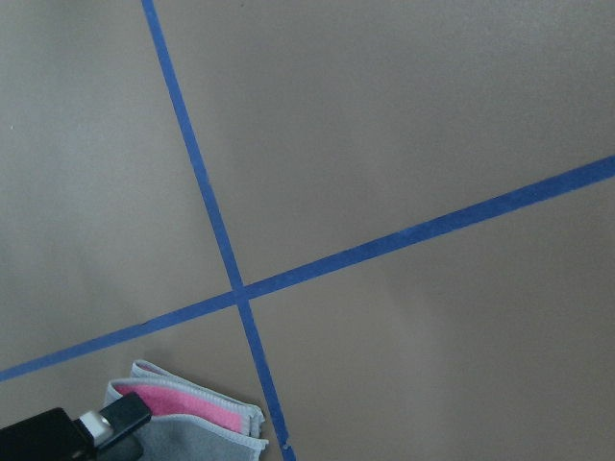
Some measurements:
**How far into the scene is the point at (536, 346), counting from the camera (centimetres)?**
It's 23.5 centimetres away.

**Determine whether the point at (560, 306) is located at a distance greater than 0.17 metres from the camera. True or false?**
True.

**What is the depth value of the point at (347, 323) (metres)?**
Looks like 0.278 metres.

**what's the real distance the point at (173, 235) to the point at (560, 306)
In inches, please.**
Roughly 10.2 inches in a straight line.

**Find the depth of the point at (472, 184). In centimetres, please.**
Close to 24.5 centimetres.

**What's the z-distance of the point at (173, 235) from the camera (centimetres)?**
33.6 centimetres.

